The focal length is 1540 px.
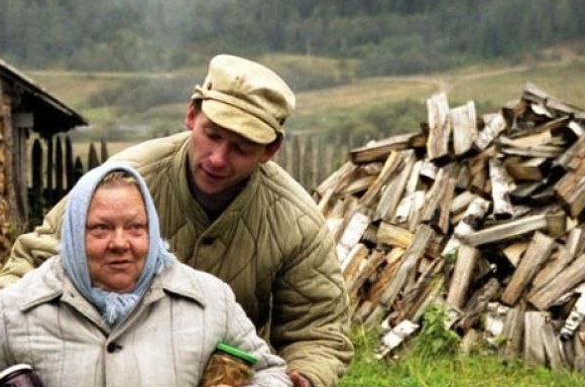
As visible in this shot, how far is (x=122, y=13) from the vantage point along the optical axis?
4180cm

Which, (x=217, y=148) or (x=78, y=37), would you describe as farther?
(x=78, y=37)

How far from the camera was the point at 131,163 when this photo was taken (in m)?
4.47

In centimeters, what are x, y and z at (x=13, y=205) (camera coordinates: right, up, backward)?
(-285, -13, -1567)

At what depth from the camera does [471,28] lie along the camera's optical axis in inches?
1757

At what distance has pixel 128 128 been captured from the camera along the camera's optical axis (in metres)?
34.5

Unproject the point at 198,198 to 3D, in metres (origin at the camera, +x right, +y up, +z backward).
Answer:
(-0.27, -0.02, -4.49)

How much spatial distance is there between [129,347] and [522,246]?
793 centimetres

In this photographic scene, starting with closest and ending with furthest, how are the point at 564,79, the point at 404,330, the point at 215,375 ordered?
the point at 215,375
the point at 404,330
the point at 564,79

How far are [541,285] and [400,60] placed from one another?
108 feet

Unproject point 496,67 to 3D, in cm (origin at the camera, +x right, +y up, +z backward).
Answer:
(578, 356, -4388)

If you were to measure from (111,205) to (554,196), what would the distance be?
815 cm

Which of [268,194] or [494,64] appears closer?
[268,194]

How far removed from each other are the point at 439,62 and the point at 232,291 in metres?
40.0

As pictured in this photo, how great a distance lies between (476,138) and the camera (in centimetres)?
1187

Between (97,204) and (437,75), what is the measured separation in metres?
40.2

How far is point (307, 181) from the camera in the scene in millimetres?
19930

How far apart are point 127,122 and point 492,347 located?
982 inches

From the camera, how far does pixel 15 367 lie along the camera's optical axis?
3.54 m

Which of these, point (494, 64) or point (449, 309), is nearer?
point (449, 309)

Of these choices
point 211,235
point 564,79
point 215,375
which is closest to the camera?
point 215,375

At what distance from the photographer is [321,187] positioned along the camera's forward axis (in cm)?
1287

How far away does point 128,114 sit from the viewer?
35826 millimetres
